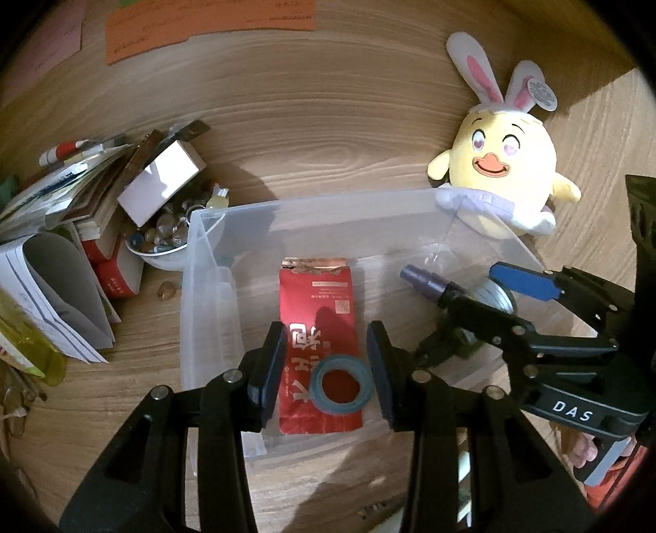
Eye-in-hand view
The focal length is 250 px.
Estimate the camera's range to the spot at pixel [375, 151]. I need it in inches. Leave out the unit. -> 11.5
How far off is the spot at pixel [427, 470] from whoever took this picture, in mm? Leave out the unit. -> 38
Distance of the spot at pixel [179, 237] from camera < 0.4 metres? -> yes
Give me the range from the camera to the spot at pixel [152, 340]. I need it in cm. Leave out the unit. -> 16.8
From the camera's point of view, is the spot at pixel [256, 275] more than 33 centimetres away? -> no
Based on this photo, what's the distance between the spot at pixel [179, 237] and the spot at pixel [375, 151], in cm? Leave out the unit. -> 24.7
